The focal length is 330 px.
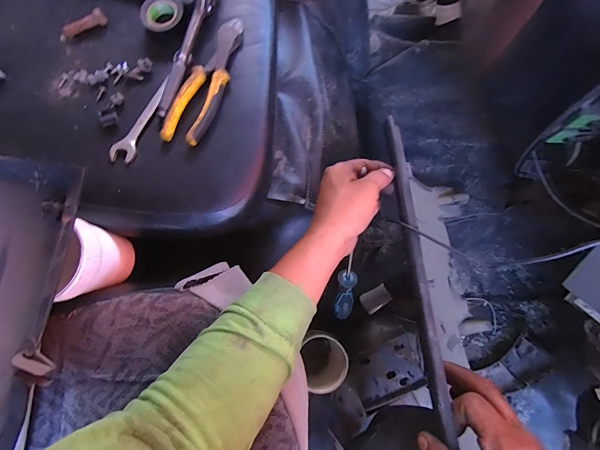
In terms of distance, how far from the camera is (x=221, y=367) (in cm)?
28.4

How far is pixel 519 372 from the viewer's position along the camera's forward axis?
0.70 meters

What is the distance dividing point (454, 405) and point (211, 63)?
1.465 feet

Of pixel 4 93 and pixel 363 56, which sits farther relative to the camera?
pixel 363 56

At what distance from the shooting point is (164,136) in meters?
0.36

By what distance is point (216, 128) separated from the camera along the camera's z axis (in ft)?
1.24

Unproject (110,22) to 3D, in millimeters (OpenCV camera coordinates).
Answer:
(-253, -270, 405)

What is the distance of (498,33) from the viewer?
0.43 metres

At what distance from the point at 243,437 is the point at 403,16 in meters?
1.02

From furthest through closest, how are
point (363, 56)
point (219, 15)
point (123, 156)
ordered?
point (363, 56), point (219, 15), point (123, 156)

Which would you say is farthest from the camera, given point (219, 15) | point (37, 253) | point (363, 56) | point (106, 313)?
point (363, 56)

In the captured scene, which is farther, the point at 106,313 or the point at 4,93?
the point at 4,93

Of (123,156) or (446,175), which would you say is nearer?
(123,156)

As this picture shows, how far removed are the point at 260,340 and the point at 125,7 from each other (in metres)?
0.45

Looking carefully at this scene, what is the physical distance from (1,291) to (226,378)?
0.750 ft

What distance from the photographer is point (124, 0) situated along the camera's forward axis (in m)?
0.41

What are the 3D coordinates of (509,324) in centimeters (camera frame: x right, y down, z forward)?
(43.4, 20.7, 73.7)

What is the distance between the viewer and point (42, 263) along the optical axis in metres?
0.28

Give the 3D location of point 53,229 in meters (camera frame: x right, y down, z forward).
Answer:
(-0.222, 0.004, 0.278)

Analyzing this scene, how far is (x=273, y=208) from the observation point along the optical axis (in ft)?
1.53

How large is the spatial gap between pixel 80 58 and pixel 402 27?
78.0cm

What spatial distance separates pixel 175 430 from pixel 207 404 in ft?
0.10

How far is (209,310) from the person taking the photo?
34.8 cm
